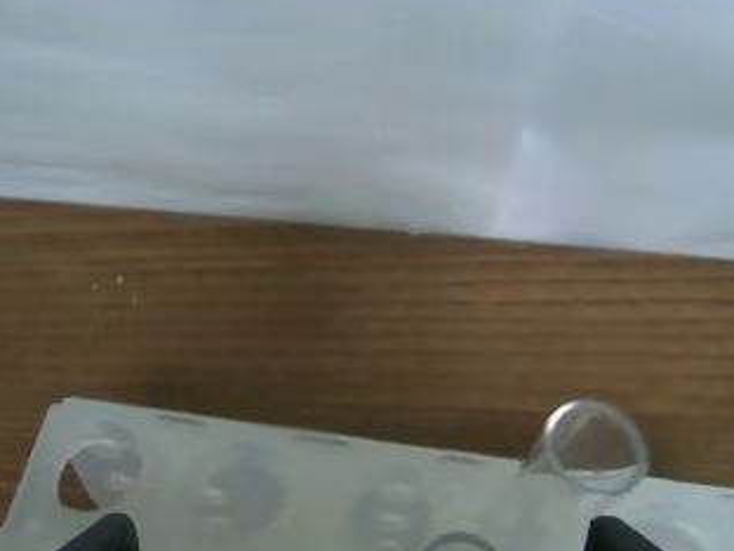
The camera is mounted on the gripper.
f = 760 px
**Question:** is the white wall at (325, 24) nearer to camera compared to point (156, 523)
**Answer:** No.

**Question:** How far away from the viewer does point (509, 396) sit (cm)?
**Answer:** 27.9 centimetres.

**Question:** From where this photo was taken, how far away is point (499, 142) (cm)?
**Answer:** 28.3 centimetres.

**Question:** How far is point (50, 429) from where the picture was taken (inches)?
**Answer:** 6.3 inches.

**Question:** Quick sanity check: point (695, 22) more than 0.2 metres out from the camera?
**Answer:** Yes.

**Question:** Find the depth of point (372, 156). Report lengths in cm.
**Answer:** 29.1 centimetres.

